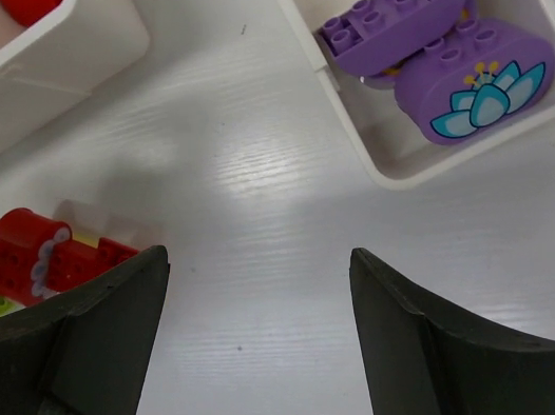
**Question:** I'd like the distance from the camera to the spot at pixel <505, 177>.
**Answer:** approx. 0.236 metres

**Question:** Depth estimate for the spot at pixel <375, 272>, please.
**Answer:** approx. 0.116 metres

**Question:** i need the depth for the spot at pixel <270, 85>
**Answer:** approx. 0.257 metres

